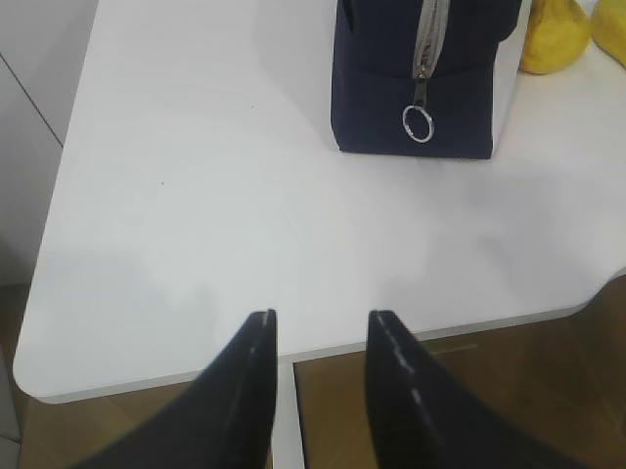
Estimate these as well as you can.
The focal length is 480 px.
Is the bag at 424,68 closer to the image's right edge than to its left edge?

Yes.

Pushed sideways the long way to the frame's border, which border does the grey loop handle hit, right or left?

Left.

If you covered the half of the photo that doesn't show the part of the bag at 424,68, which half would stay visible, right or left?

Right.

